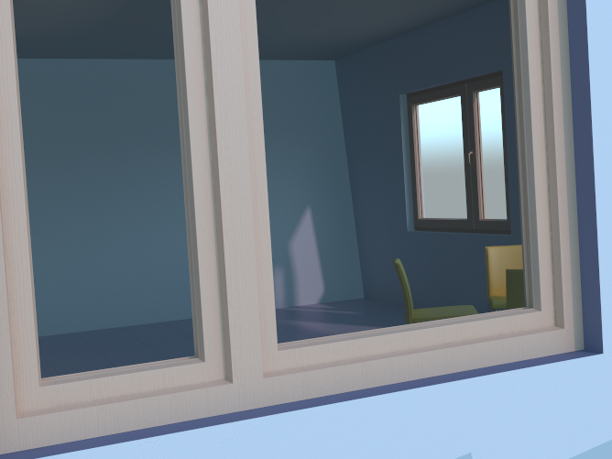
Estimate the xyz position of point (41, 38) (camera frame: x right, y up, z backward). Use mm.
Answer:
(-2119, 1528, -6456)

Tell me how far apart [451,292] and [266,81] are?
9.55 ft

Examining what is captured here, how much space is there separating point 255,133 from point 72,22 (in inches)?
183

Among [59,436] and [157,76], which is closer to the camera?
[59,436]

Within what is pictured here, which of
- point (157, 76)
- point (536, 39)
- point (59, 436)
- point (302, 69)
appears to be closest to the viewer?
point (59, 436)

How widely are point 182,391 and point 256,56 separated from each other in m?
0.73

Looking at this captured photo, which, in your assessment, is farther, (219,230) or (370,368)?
(370,368)

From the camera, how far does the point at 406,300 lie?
4.83m

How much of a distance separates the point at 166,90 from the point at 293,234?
1.89m

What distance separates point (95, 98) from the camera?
7.50m

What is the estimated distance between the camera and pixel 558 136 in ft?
6.87

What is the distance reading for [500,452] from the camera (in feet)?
6.41

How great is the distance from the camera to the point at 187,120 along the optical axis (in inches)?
67.3

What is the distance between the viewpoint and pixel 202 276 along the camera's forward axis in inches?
68.0

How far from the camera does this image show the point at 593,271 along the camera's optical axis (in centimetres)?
209

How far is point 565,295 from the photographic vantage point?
2115 mm

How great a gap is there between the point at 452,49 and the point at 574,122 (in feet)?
15.7

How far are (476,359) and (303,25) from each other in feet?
16.5

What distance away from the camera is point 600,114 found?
207 cm

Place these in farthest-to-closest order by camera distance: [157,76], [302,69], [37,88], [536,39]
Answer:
1. [302,69]
2. [157,76]
3. [37,88]
4. [536,39]

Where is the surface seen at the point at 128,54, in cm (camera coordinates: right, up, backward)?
(-163, 161, -742)

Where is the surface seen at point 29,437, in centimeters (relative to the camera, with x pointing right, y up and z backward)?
(-53, -40, -156)
